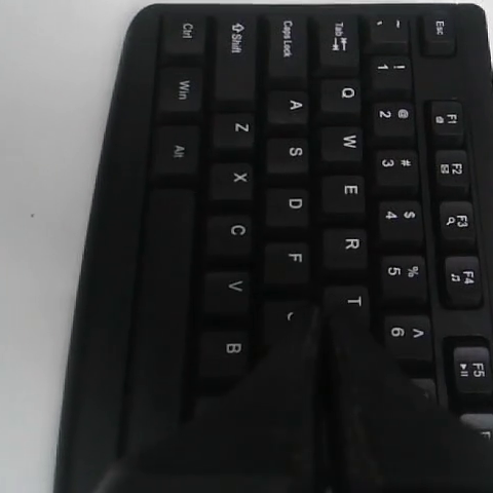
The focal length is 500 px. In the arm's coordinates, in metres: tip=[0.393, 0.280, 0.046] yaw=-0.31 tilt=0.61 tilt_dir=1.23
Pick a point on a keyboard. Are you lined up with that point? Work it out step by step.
Keyboard: at (301, 154)
Going straight down, the gripper lands at: (317, 366)
Error right in the picture ~ -0.007 m
Error up in the picture ~ 0.071 m
Picture right, in the arm's axes = (cos(yaw), sin(yaw)) = (cos(-0.31), sin(-0.31)) = (0.952, -0.305)
Picture up, in the arm's axes = (-sin(yaw), cos(yaw)) = (0.305, 0.952)
Move = error right * picture right + error up * picture up = -0.007 * (0.952, -0.305) + 0.071 * (0.305, 0.952) = (0.015, 0.070) m
Target = tip + move = (0.393, 0.280) + (0.015, 0.070) = (0.408, 0.350) m
Distance to move = sqrt(0.015**2 + 0.070**2) = 0.072 m
Lined up (within 0.02 m)? 0.072 >= 0.02, so no
